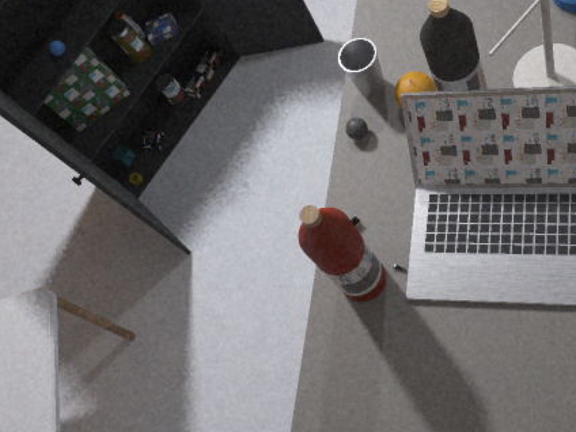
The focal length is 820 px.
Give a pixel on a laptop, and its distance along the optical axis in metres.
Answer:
[504,196], 1.421 metres

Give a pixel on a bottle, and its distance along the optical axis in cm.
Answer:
(451, 48), 130.2 cm

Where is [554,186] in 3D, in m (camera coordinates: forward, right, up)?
(1.396, 0.463, 0.051)

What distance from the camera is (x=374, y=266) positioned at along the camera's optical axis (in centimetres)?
137.4

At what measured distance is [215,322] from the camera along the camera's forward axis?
2.555m

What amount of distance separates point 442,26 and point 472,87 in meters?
0.166

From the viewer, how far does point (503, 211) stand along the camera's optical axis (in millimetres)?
1411

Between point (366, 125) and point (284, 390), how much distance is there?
109.7 centimetres

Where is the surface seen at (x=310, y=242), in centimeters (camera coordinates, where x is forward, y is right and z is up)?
(123.5, 3.4, -4.0)

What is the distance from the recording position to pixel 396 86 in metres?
1.532

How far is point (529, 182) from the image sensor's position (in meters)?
1.406

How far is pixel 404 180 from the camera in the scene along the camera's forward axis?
1.514 metres

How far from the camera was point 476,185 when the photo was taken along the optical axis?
144.3 centimetres

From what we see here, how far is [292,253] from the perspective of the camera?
100.58 inches

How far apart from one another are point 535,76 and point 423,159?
0.885 ft

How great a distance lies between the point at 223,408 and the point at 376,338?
3.735ft

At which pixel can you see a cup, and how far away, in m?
(359, 59), 1.574 m
